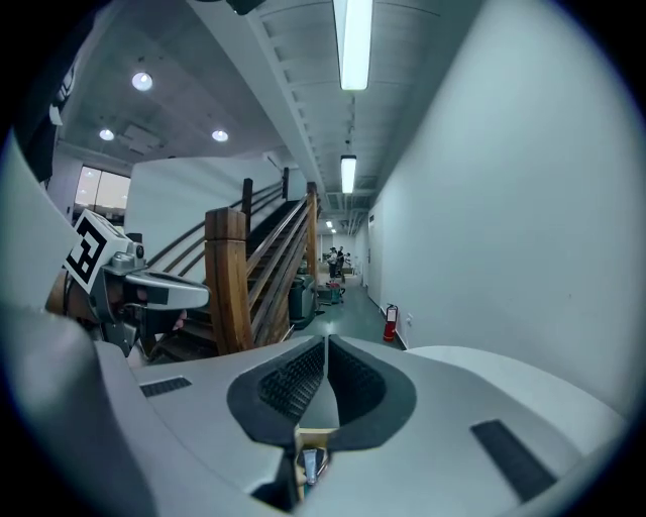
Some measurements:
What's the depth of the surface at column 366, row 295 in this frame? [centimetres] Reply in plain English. Seen from the camera, the surface at column 366, row 295 lies at a depth of 395.8 cm.
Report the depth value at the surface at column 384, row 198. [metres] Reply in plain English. The surface at column 384, row 198 lies at roughly 2.467 m from the camera.
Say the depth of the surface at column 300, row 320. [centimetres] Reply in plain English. From where the picture was taken, the surface at column 300, row 320 is about 213.5 cm away.
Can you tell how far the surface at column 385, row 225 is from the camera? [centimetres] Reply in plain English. The estimated depth of the surface at column 385, row 225 from the camera is 247.4 cm.
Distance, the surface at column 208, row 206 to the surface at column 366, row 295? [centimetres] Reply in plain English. The actual distance between the surface at column 208, row 206 and the surface at column 366, row 295 is close to 398.4 cm.
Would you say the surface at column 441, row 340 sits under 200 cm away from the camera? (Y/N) Y
